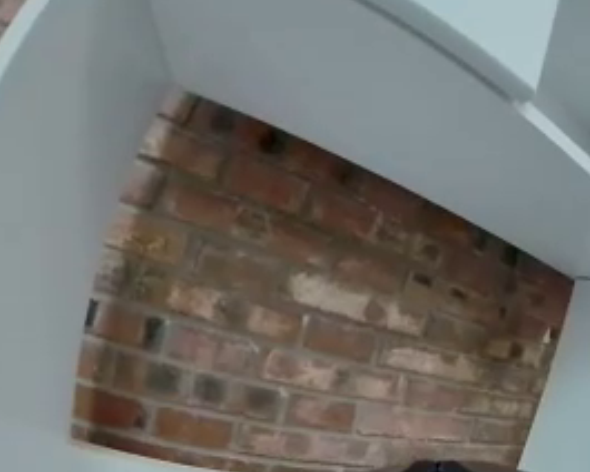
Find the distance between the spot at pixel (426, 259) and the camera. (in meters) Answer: Close to 0.509 meters.
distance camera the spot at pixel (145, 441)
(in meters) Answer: I'd estimate 0.435 meters.
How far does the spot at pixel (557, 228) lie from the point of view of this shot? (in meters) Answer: Roughly 0.328 meters from the viewpoint.
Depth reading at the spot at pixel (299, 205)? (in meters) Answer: I'd estimate 0.487 meters.
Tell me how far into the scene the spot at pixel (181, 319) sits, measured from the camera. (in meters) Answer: Estimated at 0.457 meters.
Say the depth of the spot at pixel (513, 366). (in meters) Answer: Roughly 0.522 meters from the viewpoint.
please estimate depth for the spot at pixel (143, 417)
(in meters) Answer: The camera is 0.438 meters from the spot at pixel (143, 417).
